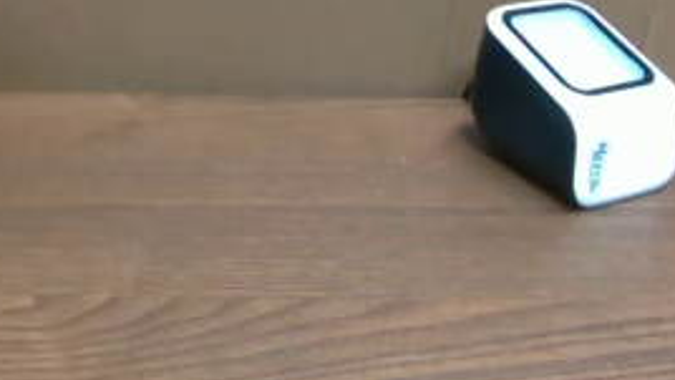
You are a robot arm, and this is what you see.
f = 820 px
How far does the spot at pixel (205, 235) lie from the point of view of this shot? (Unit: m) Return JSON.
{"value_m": 0.446}
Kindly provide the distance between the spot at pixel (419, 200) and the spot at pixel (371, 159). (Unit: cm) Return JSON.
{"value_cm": 5.6}
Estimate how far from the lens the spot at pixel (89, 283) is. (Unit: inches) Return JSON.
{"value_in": 15.7}
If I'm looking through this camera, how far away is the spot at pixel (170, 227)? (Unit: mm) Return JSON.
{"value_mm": 451}
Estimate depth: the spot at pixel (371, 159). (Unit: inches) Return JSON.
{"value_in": 21.3}
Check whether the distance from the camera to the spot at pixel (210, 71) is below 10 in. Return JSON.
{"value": false}
